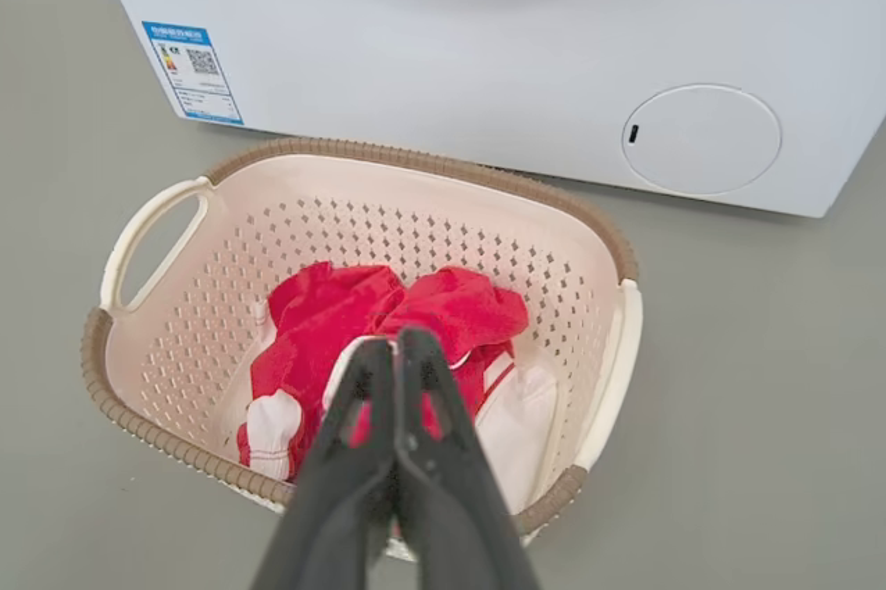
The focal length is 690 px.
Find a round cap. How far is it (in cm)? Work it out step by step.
Position in the image: (700, 142)
Opposite edges: (623, 132), (780, 149)
Apparent size = sqrt((780 - 623)**2 + (149 - 132)**2) = 158 px
Actual size ~ 11.3 cm
Distance = focal length * actual size / apparent size = 690 * 11.3 / 158 = 49.3 cm
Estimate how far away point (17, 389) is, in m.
0.56
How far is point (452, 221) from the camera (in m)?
0.47
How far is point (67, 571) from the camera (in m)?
0.46
